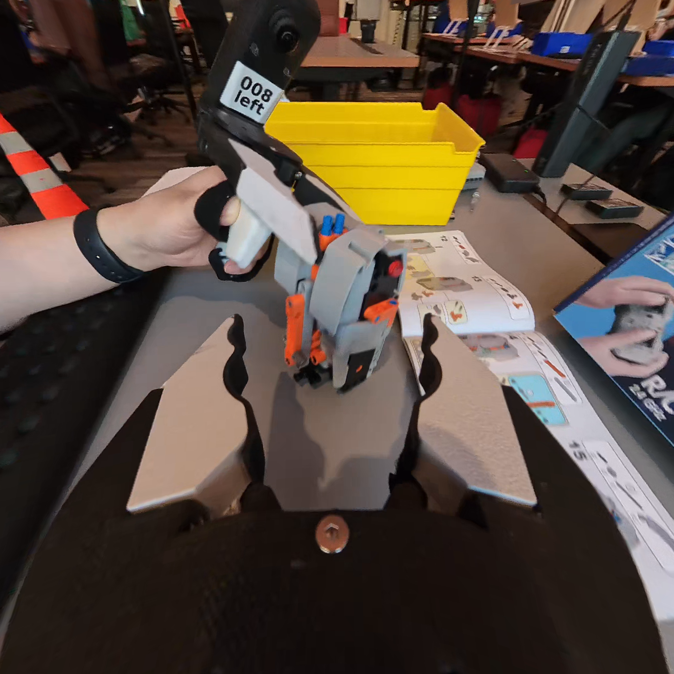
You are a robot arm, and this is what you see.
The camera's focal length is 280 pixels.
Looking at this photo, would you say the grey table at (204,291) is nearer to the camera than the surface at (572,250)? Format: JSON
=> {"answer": true}
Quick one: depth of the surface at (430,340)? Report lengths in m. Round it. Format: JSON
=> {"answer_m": 0.11}
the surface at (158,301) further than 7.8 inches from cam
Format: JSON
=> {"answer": true}
